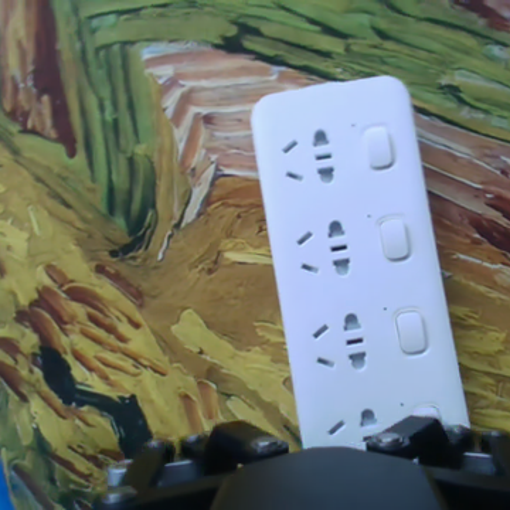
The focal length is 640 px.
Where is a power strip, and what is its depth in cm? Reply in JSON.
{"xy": [357, 274], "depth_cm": 27.8}
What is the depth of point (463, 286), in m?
0.308
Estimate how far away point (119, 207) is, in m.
0.308
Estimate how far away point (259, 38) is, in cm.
31.5
